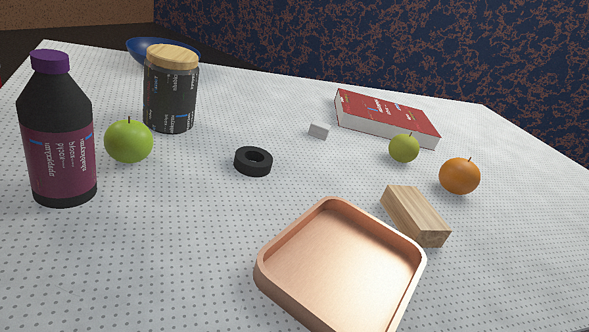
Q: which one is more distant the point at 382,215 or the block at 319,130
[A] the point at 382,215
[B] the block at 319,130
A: B
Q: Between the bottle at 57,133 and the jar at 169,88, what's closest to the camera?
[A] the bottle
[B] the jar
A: A
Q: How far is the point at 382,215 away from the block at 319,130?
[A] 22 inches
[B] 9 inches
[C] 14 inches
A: B
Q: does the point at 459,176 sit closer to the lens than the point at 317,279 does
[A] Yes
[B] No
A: B
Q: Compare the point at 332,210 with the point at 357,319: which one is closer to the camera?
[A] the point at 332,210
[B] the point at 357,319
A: B
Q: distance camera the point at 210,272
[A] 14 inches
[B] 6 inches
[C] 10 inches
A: A
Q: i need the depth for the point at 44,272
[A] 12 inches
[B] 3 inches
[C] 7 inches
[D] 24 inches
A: A
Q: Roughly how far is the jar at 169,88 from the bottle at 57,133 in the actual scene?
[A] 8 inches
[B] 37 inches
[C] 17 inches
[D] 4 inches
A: A
